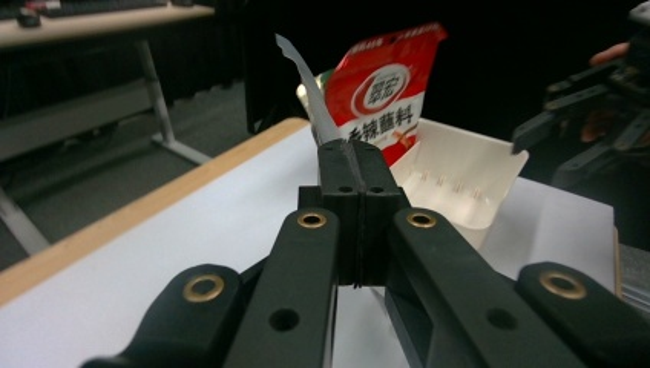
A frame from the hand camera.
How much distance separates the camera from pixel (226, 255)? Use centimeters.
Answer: roughly 38.6 cm
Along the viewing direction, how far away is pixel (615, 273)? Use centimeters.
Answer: roughly 37.8 cm
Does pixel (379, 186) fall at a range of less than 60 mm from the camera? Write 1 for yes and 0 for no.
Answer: 0
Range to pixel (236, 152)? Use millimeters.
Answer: roughly 598 mm
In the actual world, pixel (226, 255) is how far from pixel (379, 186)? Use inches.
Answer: roughly 13.1 in
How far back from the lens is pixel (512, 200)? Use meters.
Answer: roughly 0.483 m
